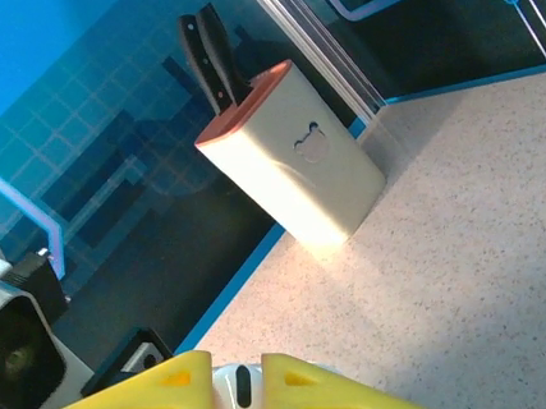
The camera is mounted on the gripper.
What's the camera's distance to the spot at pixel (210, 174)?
30.9 inches
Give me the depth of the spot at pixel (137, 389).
3.0 inches
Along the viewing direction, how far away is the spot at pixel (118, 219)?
28.3 inches
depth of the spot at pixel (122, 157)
28.2 inches
